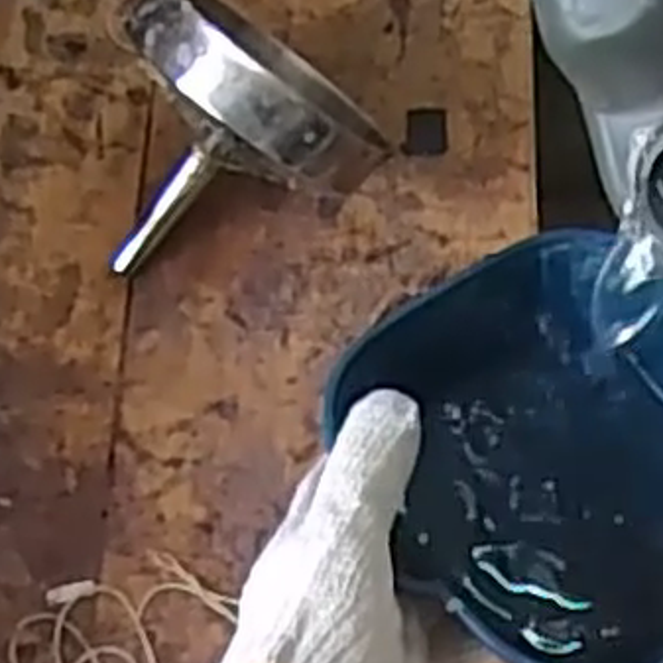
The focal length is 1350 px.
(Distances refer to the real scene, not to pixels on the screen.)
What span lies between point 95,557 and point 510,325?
0.805 ft

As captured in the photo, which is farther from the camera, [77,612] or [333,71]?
[333,71]

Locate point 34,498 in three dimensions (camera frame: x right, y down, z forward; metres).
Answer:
(-0.155, 0.087, 0.705)

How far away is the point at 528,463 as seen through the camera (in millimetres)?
613

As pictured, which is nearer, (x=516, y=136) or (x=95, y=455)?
(x=95, y=455)

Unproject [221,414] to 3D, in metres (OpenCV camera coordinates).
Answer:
(-0.059, 0.045, 0.726)

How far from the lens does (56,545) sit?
69.4 cm

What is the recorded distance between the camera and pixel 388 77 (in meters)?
0.821

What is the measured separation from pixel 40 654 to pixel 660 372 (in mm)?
331

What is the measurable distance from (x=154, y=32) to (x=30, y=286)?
0.564 feet

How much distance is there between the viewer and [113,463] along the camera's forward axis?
714 mm

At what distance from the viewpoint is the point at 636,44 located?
0.535 meters

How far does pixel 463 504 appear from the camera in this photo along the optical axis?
0.604 m

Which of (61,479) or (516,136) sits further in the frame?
(516,136)

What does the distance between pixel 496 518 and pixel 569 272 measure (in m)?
0.117

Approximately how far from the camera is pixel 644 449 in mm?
612

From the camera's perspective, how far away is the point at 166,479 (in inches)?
27.94

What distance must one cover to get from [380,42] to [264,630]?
460 millimetres

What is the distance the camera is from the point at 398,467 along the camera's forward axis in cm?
51.7

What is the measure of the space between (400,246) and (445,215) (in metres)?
0.034

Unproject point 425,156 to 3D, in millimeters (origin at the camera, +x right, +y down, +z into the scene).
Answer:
(56, -104, 796)
